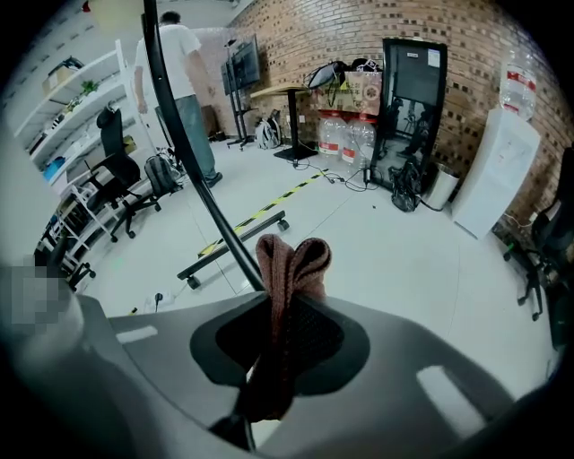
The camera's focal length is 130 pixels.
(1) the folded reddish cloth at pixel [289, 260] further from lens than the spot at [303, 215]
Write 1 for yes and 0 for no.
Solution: 0
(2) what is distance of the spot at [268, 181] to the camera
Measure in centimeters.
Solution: 107.9 cm.
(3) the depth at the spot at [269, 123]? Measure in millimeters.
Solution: 1601 mm.
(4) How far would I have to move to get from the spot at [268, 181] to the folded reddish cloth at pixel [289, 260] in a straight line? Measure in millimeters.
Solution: 1074 mm.
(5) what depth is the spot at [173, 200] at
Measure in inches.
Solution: 43.2 in.
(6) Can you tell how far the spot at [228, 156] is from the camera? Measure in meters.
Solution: 1.775 m.
